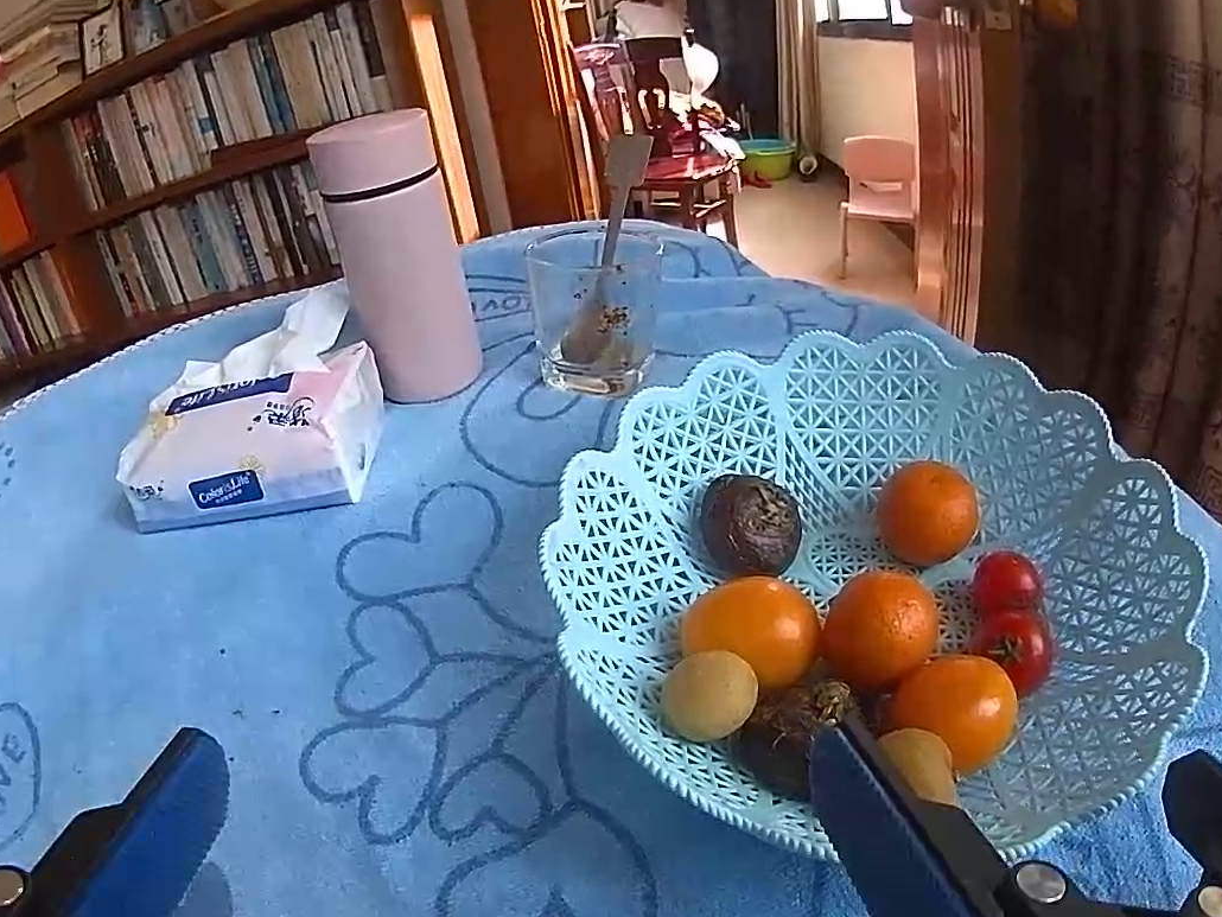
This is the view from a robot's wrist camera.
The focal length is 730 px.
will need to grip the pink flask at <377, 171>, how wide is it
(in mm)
about 62 millimeters
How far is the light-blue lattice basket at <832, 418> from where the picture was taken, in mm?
about 278 millimeters
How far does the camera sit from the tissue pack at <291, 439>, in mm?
about 319 millimeters
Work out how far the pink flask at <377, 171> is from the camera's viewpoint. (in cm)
about 32.1 centimeters
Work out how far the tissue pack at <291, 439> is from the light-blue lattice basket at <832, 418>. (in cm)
about 23.5 centimeters
